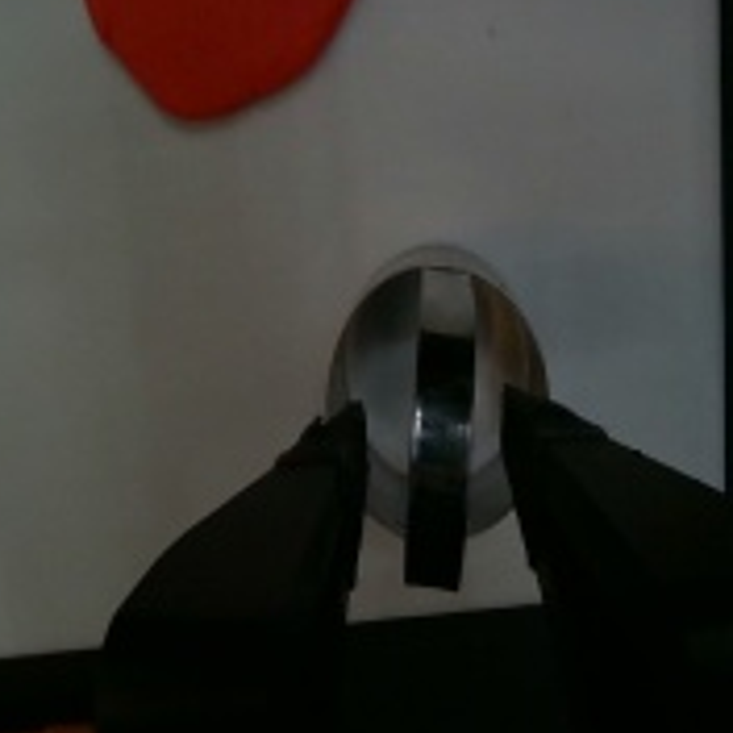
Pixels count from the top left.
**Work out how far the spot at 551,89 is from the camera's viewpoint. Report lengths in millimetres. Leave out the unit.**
176

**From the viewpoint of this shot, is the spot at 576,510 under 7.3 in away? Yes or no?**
Yes

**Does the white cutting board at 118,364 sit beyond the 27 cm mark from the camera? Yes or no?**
No

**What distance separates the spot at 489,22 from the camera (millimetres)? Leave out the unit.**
175

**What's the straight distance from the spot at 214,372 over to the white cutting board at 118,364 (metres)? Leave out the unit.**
0.030

